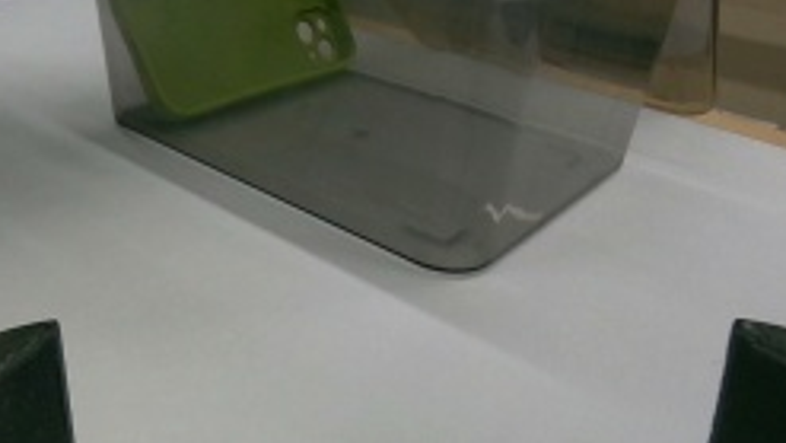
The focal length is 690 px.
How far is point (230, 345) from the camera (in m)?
0.22
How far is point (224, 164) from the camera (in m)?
0.31
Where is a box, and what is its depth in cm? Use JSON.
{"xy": [408, 68], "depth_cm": 22.6}
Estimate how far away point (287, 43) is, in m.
0.26
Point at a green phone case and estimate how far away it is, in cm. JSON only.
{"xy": [230, 20], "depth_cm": 27.1}
